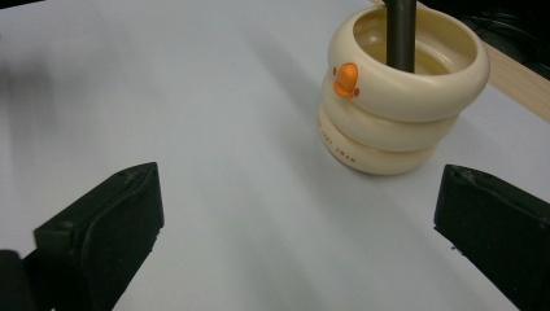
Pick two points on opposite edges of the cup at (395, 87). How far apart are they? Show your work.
True size ≈ 10.0 cm
Edges: (332, 37), (449, 130)
Apparent size = √((449 - 332)² + (130 - 37)²) = 149 px
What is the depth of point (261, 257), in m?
0.20
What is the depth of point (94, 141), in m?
0.26
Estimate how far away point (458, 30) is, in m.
0.19
